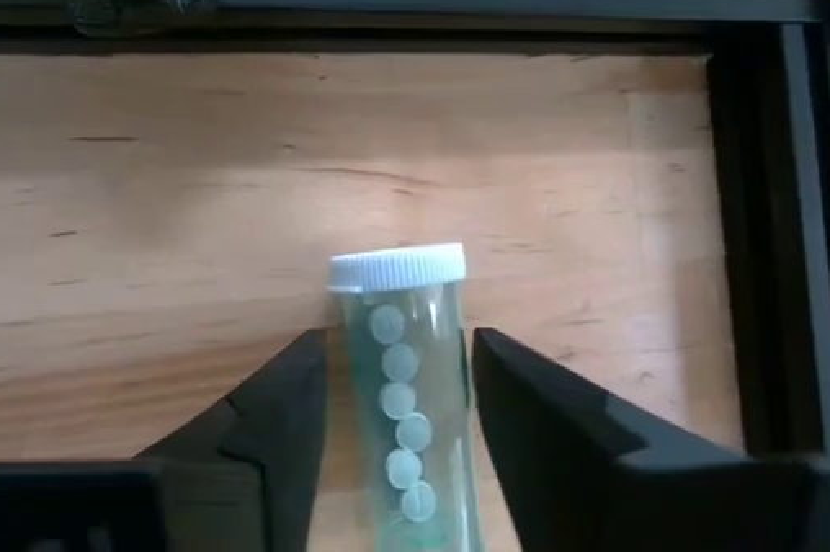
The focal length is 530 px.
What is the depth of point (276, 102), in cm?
11.6
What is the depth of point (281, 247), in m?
0.115
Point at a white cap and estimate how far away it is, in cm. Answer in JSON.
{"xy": [392, 268], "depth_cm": 10.1}
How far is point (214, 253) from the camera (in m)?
0.112
